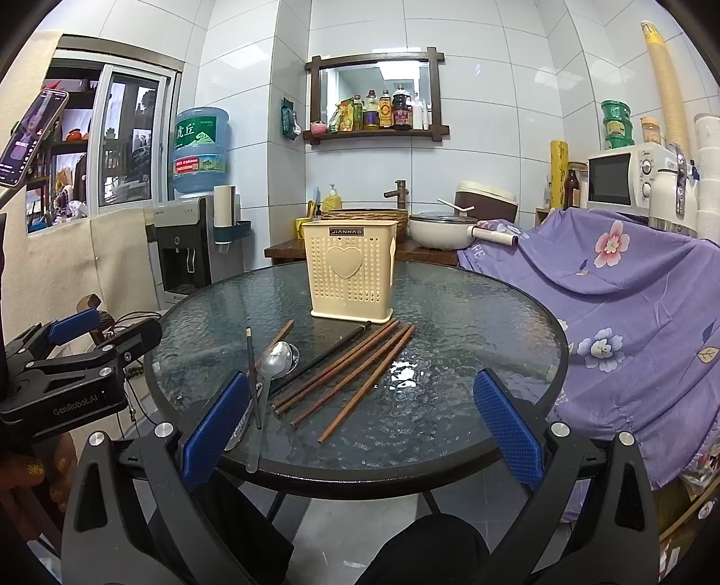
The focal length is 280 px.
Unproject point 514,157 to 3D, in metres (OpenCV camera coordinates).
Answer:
(0.816, -0.712, 1.179)

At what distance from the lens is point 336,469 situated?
0.600ft

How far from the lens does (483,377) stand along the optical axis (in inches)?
4.06

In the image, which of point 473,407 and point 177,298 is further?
point 177,298

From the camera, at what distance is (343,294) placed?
17.43 inches

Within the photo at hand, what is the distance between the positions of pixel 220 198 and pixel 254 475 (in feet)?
3.388

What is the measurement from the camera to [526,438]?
0.065 m

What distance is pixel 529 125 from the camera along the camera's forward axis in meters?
1.090

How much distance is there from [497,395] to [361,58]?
5.515ft

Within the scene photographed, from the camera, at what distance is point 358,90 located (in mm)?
1250

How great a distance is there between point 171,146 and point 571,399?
5.992 ft

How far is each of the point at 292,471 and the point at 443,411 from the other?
153 mm

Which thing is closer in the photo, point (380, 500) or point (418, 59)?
point (380, 500)

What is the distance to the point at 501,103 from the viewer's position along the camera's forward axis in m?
1.090

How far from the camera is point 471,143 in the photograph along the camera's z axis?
121.6 centimetres

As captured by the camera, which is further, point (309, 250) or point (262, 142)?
point (262, 142)

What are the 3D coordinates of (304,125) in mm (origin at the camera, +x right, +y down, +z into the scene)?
(-311, -945, 1349)
